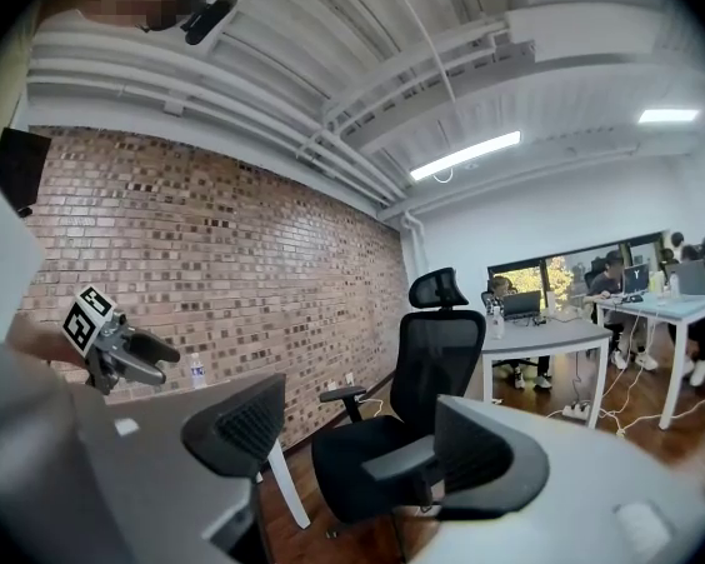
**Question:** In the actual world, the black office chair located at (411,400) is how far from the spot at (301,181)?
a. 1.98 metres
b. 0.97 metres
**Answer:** a. 1.98 metres

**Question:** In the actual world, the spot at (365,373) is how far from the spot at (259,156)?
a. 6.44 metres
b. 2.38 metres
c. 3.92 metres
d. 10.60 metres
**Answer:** b. 2.38 metres

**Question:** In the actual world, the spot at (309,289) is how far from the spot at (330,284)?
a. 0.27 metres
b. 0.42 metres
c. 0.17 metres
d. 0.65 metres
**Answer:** a. 0.27 metres

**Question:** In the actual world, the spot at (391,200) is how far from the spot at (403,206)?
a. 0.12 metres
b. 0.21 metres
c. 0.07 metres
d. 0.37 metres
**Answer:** b. 0.21 metres

